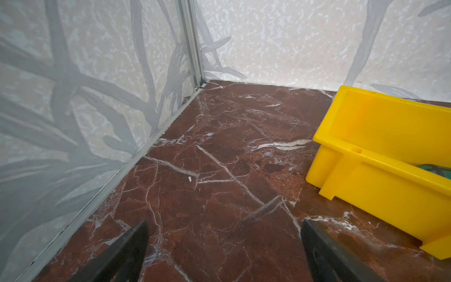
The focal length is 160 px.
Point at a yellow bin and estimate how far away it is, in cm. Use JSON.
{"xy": [379, 134], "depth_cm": 21.0}
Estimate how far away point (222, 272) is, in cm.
15.0
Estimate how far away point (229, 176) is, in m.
0.221
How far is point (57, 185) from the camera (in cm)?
22.2
